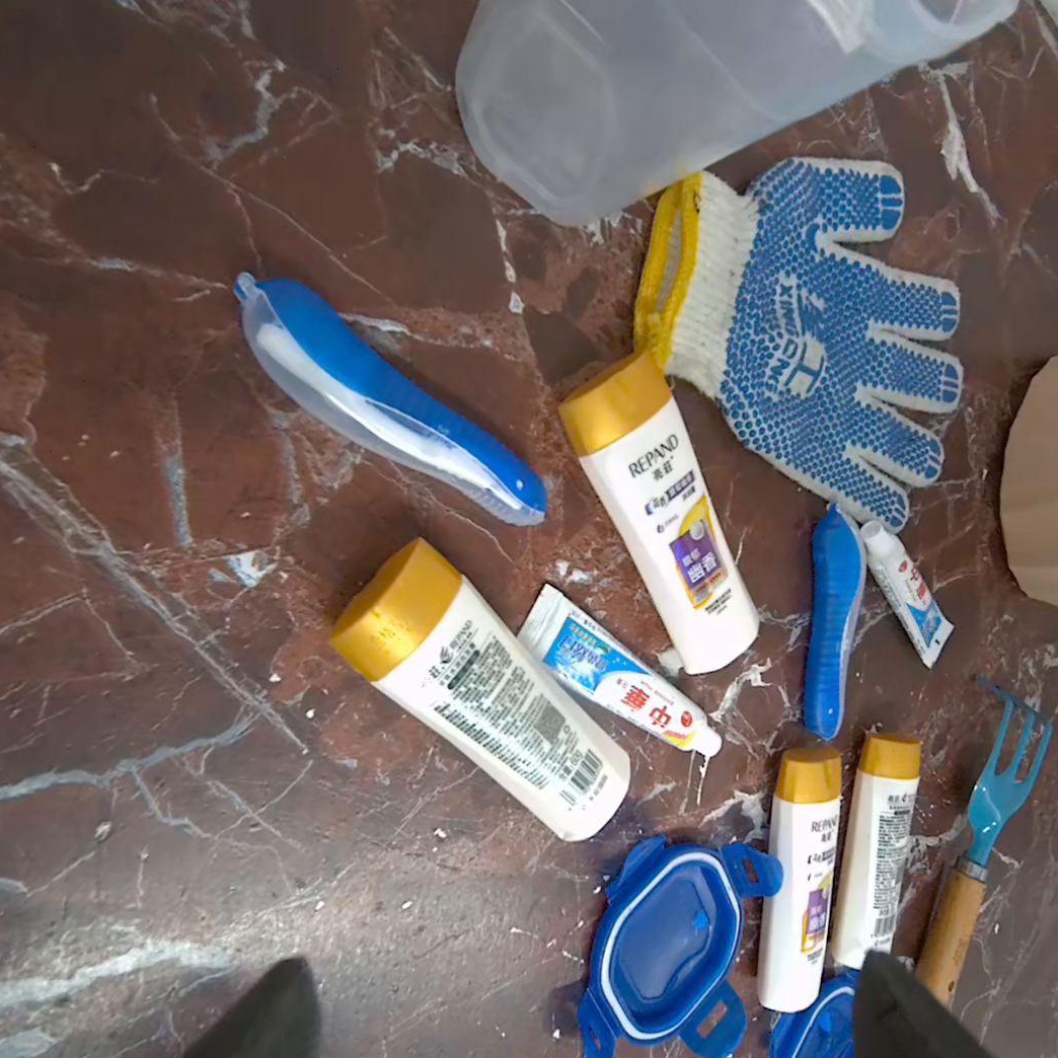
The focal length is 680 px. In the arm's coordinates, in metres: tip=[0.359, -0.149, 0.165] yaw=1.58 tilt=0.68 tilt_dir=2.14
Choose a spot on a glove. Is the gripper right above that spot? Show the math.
Glove: at (786, 322)
Spot straight below the gripper: (318, 720)
Offset right in the picture ≈ 0.197 m
Offset up in the picture ≈ 0.138 m
Picture right, in the arm's axes = (cos(yaw), sin(yaw)) = (cos(1.58), sin(1.58)) = (-0.009, 1.000)
Picture up, in the arm's axes = (-sin(yaw), cos(yaw)) = (-1.000, -0.009)
Move = offset right * picture right + offset up * picture up = 0.197 * (-0.009, 1.000) + 0.138 * (-1.000, -0.009) = (-0.140, 0.196) m
Target = tip + move = (0.359, -0.149) + (-0.140, 0.196) = (0.219, 0.047) m
Distance to move = sqrt((-0.140)^2 + 0.196^2) = 0.241 m
Lined up (within 0.02 m)? 0.241 >= 0.02, so no
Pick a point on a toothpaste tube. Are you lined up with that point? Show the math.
Toothpaste tube: at (563, 635)
Spot straight below the gripper: (318, 720)
Offset right in the picture ≈ 0.087 m
Offset up in the picture ≈ 0.019 m
Picture right, in the arm's axes = (cos(yaw), sin(yaw)) = (cos(1.58), sin(1.58)) = (-0.009, 1.000)
Picture up, in the arm's axes = (-sin(yaw), cos(yaw)) = (-1.000, -0.009)
Move = offset right * picture right + offset up * picture up = 0.087 * (-0.009, 1.000) + 0.019 * (-1.000, -0.009) = (-0.020, 0.087) m
Target = tip + move = (0.359, -0.149) + (-0.020, 0.087) = (0.339, -0.062) m
Distance to move = sqrt((-0.020)^2 + 0.087^2) = 0.089 m
Lined up (within 0.02 m)? 0.089 >= 0.02, so no
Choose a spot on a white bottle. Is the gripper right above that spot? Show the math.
White bottle: at (624, 420)
Spot straight below the gripper: (318, 720)
Offset right in the picture ≈ 0.102 m
Offset up in the picture ≈ 0.092 m
Picture right, in the arm's axes = (cos(yaw), sin(yaw)) = (cos(1.58), sin(1.58)) = (-0.009, 1.000)
Picture up, in the arm's axes = (-sin(yaw), cos(yaw)) = (-1.000, -0.009)
Move = offset right * picture right + offset up * picture up = 0.102 * (-0.009, 1.000) + 0.092 * (-1.000, -0.009) = (-0.093, 0.101) m
Target = tip + move = (0.359, -0.149) + (-0.093, 0.101) = (0.266, -0.048) m
Distance to move = sqrt((-0.093)^2 + 0.101^2) = 0.137 m
Lined up (within 0.02 m)? 0.137 >= 0.02, so no
